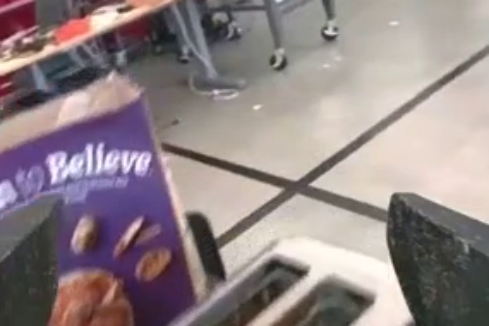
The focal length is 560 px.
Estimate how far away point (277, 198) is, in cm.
218.7
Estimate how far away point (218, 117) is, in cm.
316.9
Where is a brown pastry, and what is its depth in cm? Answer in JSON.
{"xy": [155, 261], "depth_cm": 43.4}
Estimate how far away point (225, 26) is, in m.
4.526
